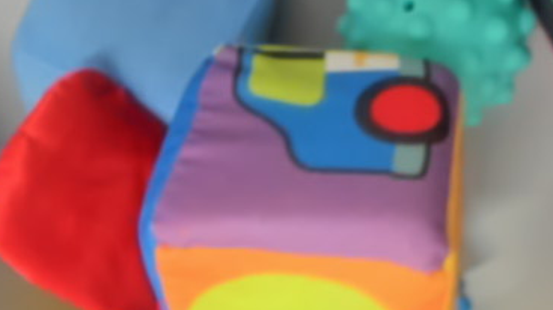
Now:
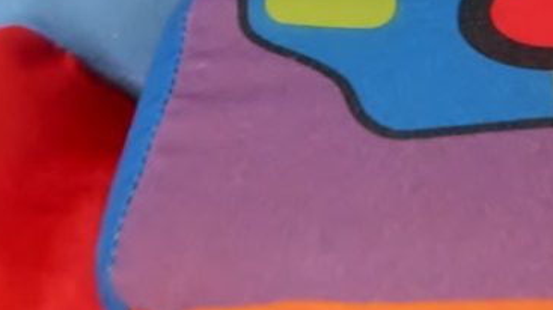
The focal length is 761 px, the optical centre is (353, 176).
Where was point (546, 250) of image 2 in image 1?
[372, 235]
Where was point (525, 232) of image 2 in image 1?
[363, 225]
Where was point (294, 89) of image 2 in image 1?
[259, 136]
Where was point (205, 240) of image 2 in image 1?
[203, 212]
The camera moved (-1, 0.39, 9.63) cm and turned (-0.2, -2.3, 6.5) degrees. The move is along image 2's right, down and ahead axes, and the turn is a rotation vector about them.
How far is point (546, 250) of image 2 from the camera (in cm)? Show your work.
Match in image 1: (372, 235)
Lens distortion: small
With the camera's turn undone = (372, 235) rotated by (0.2, 2.3, -6.5) degrees = (409, 228)
Parallax in x = 409 - 546 = -137 px
Pixels from centre = 409 - 353 = 56 px
Depth = (focal length * move right - pixels from centre * move ahead) / parallax = (761 * (-1) - 56 * 9.63) / (-137) = (-761 - 539.28) / (-137) = -1300.28 / (-137) = 9.5 cm
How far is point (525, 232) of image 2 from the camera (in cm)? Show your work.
Match in image 1: (363, 225)
Lens distortion: small
With the camera's turn undone = (363, 225) rotated by (0.2, 2.3, -6.5) degrees = (399, 219)
Parallax in x = 399 - 525 = -126 px
Pixels from centre = 399 - 353 = 46 px
Depth = (focal length * move right - pixels from centre * move ahead) / parallax = (761 * (-1) - 46 * 9.63) / (-126) = (-761 - 442.98) / (-126) = -1203.98 / (-126) = 9.6 cm
